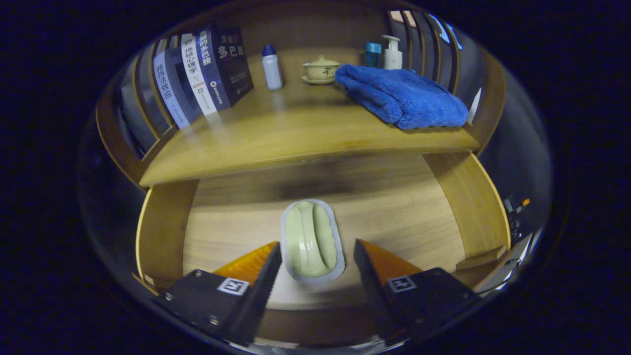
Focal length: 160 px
closest between point <188, 157> and the open drawer at <394, 207> = Point <188, 157>
point <344, 118> range from camera = 0.188 metres
nearest to cam (point <186, 201>|point <206, 130>) = Point <206, 130>
point <277, 292> camera distance = 0.165 metres
point <208, 224> distance from viewpoint = 0.233 metres
spatial distance point <208, 224> to the open drawer at <394, 207> = 0.325 metres
true distance point <206, 130> to point <186, 201> = 0.167 metres
estimated depth of point <195, 197> = 0.267 metres
